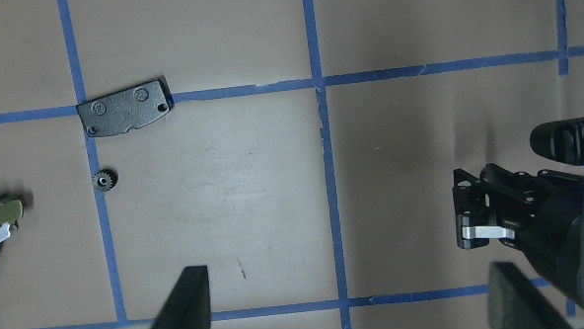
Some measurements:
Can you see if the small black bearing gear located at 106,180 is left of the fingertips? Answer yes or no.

yes

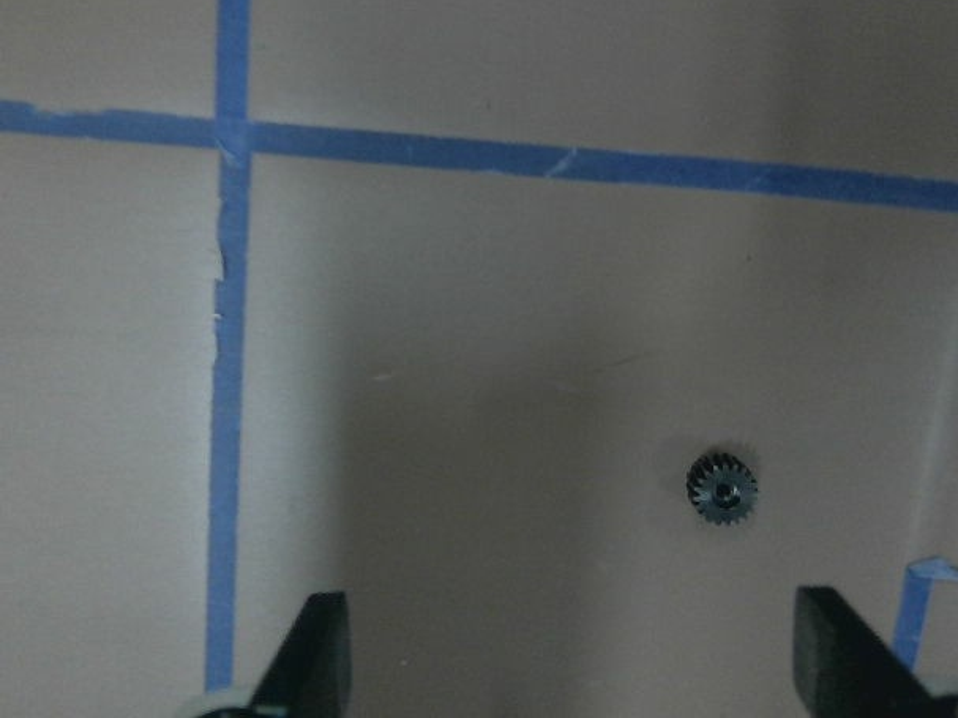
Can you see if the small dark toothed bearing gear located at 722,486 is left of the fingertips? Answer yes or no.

no

